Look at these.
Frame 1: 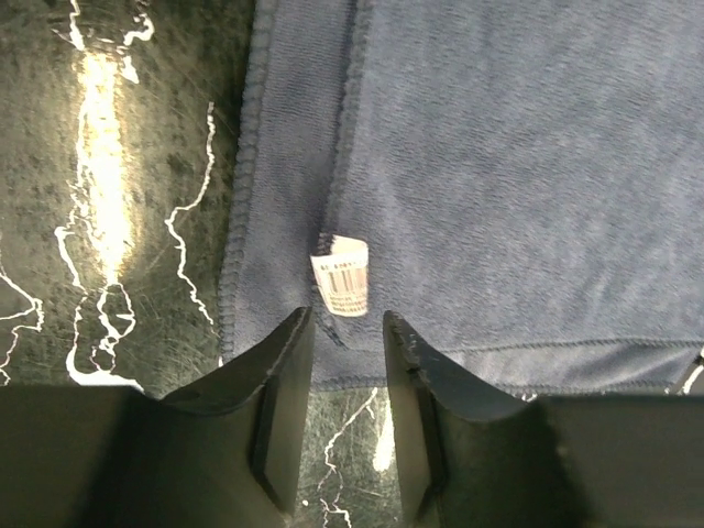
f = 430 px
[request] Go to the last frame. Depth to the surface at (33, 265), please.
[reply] approximately 13.9 cm
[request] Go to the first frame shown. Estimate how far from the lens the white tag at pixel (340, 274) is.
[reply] approximately 14.8 cm
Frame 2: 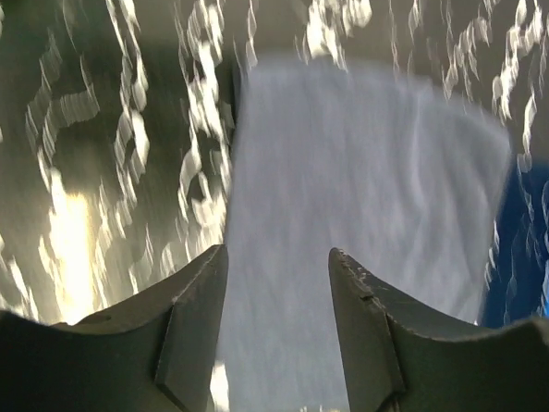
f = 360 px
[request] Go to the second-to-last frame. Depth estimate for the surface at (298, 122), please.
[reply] approximately 14.0 cm
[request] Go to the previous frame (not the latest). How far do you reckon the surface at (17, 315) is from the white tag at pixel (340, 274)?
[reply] approximately 11.2 cm
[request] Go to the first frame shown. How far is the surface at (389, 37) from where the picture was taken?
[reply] approximately 13.5 cm
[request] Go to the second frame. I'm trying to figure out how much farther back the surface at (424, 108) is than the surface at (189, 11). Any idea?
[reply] approximately 7.2 cm
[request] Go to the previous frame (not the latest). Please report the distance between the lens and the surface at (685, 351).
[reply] approximately 26.3 cm
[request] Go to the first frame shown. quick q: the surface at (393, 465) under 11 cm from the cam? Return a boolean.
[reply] false
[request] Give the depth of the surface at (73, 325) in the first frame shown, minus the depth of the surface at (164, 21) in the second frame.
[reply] -12.6 cm
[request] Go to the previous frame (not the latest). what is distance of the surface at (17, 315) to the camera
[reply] approximately 14.6 cm
